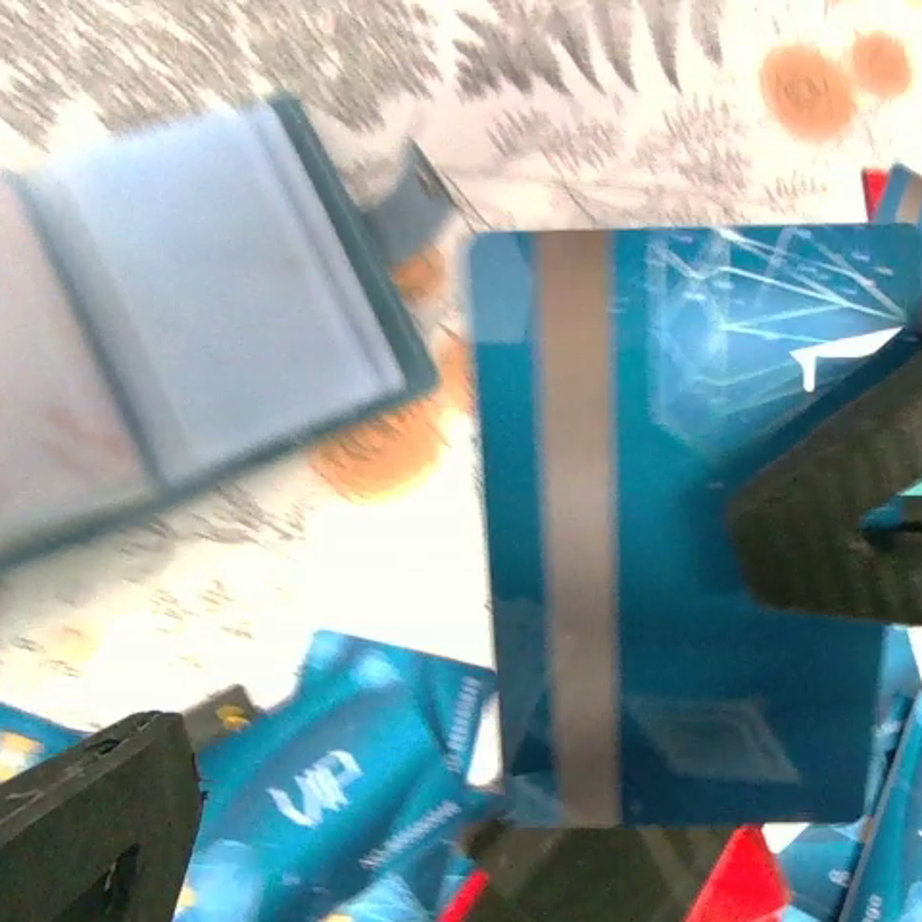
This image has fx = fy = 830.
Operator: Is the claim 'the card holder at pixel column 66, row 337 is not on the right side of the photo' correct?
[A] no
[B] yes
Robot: B
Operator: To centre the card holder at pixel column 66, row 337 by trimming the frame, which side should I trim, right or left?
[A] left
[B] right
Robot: B
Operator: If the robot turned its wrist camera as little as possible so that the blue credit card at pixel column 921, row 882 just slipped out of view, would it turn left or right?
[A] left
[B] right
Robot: A
